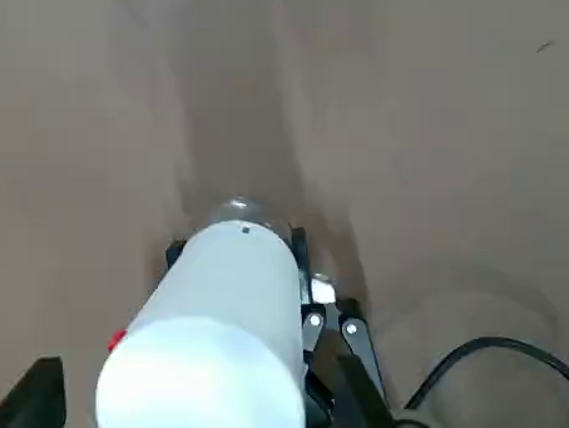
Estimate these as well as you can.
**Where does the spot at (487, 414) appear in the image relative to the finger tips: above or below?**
below

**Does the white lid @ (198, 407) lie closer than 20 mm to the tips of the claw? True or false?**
false

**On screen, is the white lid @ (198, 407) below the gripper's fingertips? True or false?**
true

